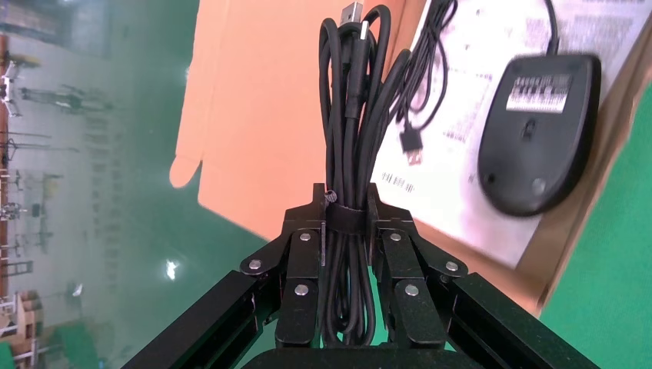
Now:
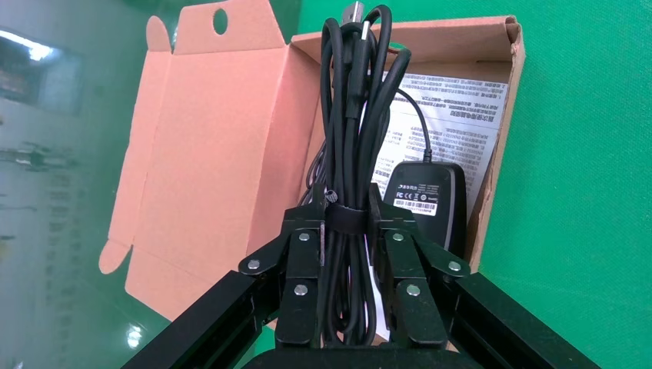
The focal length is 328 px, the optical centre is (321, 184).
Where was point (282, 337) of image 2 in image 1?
on the gripper
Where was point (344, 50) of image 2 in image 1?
moved
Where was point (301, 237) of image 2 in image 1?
on the gripper
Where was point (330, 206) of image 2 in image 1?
on the gripper
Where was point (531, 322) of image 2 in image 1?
on the gripper
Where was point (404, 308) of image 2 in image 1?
on the gripper
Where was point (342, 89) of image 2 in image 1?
moved
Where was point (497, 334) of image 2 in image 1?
on the gripper
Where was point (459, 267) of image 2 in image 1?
on the gripper
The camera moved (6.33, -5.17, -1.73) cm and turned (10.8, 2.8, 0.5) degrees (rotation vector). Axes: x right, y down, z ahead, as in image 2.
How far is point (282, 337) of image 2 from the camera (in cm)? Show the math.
Same point in image 1: it moves with the camera, so can't triangulate
Depth by eye ≈ 7.8 cm
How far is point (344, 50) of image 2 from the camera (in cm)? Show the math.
Same point in image 1: it moved, so can't triangulate
Depth by eye ≈ 14.3 cm
